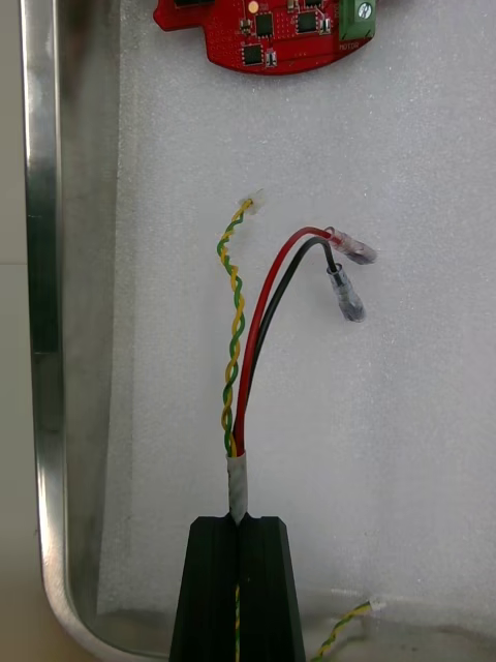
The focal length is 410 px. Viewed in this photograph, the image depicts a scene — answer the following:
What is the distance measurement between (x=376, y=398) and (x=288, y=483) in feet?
0.159

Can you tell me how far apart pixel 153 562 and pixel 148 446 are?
53 millimetres

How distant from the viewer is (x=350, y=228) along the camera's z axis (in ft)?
0.466

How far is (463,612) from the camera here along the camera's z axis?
16.6 cm

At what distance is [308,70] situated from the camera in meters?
0.134

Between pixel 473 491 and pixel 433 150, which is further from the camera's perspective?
pixel 473 491

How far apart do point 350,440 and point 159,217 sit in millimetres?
110

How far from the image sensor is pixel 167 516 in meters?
0.170

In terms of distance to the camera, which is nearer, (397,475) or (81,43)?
(81,43)

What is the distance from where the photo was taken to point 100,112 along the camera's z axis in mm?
136

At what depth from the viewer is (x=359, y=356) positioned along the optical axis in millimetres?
150

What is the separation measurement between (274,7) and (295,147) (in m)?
0.042

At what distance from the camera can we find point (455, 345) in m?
0.146

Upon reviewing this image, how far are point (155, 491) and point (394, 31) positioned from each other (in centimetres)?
18.7

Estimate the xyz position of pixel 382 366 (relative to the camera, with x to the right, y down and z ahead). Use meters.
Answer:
(0.053, 0.013, 0.150)

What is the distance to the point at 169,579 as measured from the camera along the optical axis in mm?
171

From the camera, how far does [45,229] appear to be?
0.412ft

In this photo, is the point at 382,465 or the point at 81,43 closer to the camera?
the point at 81,43

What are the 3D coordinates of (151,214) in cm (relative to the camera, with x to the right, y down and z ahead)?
(-3.2, -4.2, 14.8)

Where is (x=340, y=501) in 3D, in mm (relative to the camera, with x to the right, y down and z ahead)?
(40, 68, 161)

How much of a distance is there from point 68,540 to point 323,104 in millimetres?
178
